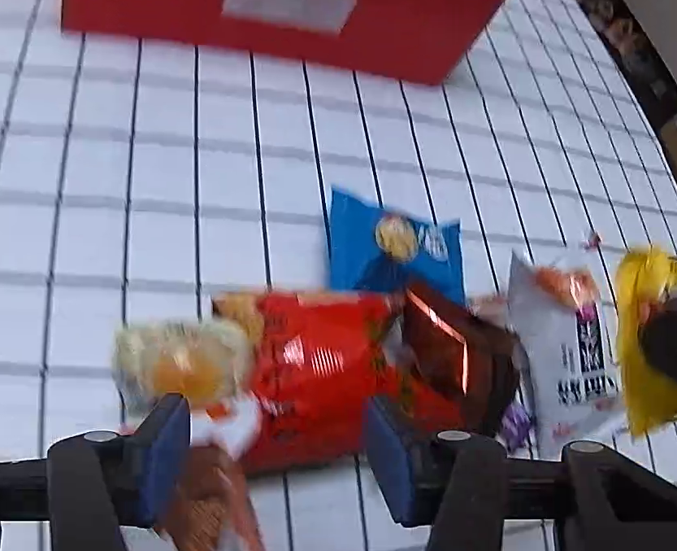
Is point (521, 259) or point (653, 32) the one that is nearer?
point (521, 259)

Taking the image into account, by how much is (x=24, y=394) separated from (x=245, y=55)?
0.845 feet

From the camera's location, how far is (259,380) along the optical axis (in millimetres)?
239

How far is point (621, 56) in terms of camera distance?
2167 mm

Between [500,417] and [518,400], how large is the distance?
0.207 ft

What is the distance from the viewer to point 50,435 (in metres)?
0.240

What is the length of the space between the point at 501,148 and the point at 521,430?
0.214 metres

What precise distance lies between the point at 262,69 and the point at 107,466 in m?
0.335

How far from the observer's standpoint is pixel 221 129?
13.75 inches

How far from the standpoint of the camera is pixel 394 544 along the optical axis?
27.9cm

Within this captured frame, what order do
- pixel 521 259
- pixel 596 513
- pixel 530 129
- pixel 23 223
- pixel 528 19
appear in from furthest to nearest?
pixel 528 19 > pixel 530 129 > pixel 521 259 > pixel 23 223 > pixel 596 513

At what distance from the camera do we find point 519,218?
0.413 metres

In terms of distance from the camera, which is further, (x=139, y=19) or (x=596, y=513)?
(x=139, y=19)

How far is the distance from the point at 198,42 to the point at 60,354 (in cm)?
21.8

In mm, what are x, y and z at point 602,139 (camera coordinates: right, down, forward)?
(243, -121, 508)

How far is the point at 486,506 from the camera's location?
78 millimetres

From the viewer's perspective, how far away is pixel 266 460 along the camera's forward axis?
0.243 m

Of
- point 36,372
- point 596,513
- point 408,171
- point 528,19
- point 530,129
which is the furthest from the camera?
point 528,19

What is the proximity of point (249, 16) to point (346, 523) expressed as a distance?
29.3cm

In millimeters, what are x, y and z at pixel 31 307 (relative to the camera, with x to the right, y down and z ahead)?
(-145, 16, 261)

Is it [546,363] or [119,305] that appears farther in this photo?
[546,363]

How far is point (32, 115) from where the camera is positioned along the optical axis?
12.00 inches

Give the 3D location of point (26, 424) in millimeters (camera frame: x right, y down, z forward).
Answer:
(-136, 67, 238)
